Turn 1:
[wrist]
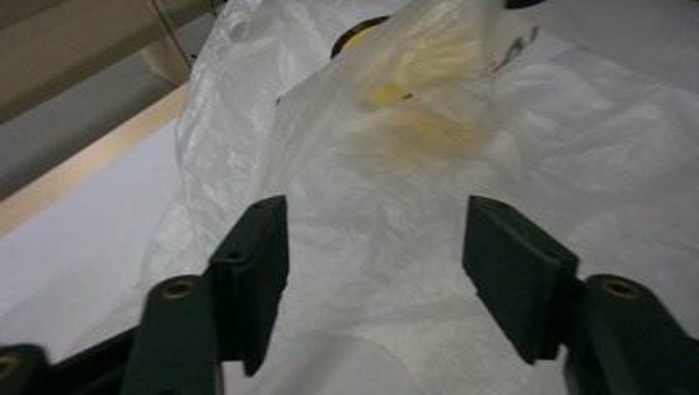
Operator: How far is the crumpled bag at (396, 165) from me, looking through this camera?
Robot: About 26.4 cm
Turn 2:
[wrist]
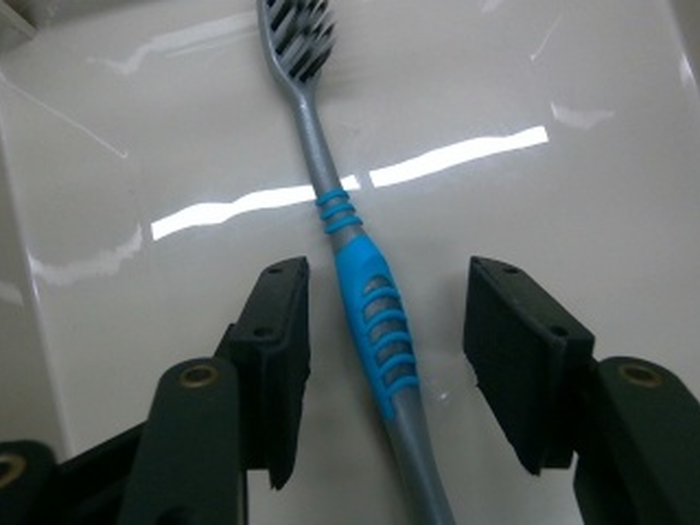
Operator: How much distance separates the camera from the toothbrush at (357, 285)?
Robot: About 9.0 cm
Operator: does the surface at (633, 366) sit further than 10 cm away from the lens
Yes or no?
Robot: No
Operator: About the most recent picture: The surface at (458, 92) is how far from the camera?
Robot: About 12.1 cm
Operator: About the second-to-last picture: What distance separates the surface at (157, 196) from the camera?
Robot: About 30.7 cm
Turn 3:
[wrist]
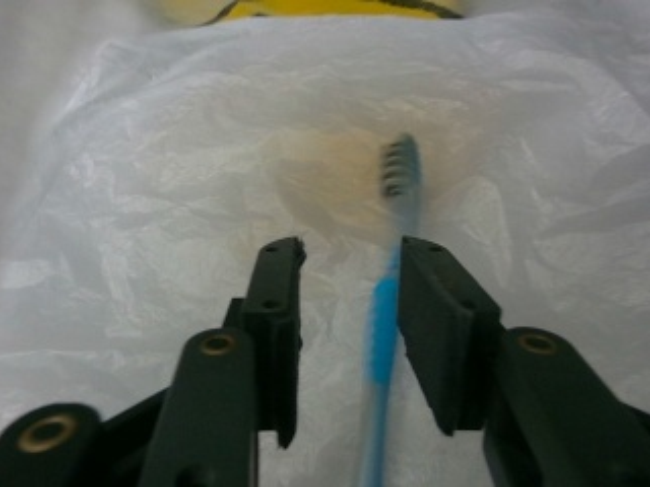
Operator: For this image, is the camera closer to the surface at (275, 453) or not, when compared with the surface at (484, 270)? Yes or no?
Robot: Yes
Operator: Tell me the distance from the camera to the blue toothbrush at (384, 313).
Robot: About 17.0 cm
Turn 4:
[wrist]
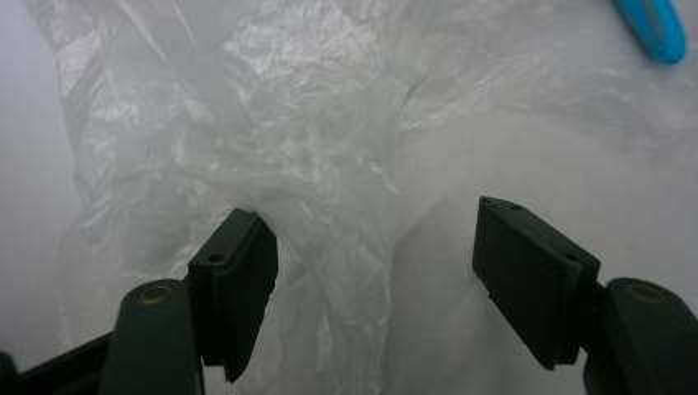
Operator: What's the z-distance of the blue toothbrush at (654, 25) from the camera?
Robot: About 12.9 cm
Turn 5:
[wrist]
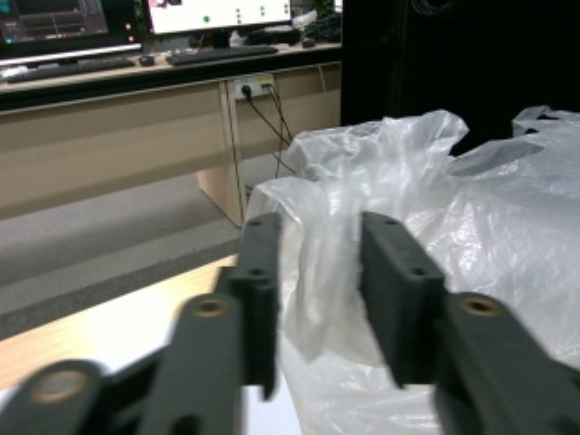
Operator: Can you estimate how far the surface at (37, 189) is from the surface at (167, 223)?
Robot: About 66.9 cm
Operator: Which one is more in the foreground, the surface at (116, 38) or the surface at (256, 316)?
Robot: The surface at (256, 316)
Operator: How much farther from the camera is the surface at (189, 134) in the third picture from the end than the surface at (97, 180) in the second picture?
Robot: 11.5 cm
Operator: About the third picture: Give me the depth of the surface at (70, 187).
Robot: About 22.7 cm
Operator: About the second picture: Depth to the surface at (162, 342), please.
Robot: About 11.6 cm
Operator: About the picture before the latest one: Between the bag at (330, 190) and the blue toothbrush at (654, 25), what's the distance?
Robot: About 13.3 cm
